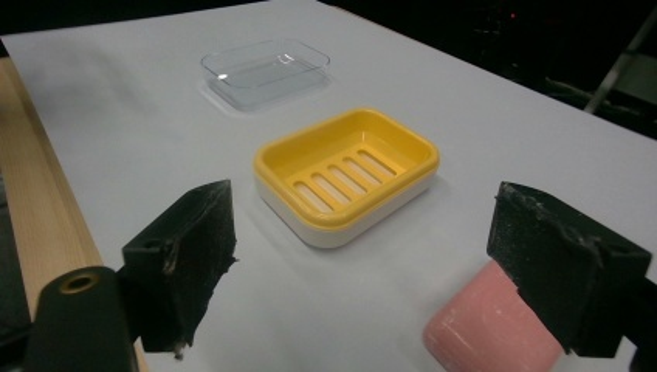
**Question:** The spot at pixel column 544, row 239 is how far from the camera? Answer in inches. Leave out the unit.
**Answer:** 2.9

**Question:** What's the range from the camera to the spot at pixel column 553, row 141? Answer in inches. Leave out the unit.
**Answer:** 13.7

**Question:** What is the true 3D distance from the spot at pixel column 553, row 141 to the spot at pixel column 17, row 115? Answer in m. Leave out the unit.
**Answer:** 0.541

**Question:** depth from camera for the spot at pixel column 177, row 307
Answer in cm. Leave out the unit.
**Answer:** 6.5

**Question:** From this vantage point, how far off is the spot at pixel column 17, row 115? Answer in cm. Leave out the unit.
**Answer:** 32.9

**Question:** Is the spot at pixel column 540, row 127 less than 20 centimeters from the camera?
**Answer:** No.

